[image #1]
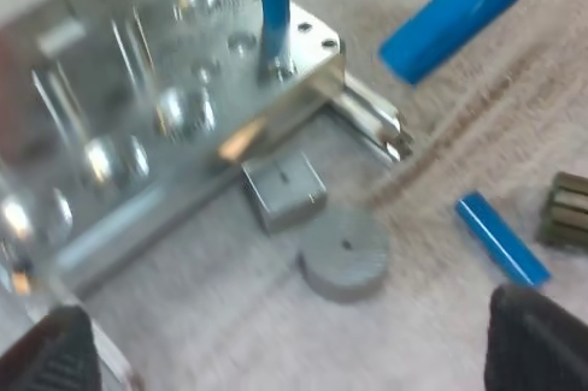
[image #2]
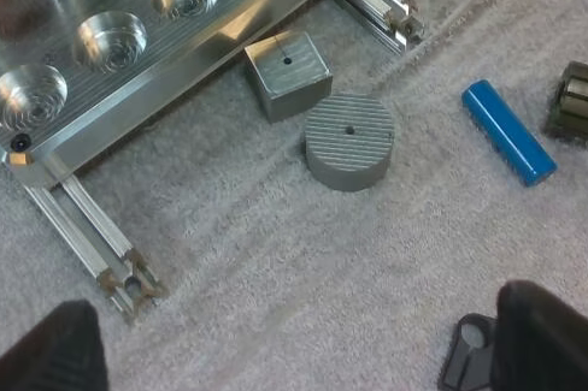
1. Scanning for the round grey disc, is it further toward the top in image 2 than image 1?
Yes
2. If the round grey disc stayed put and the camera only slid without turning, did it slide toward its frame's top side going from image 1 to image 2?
No
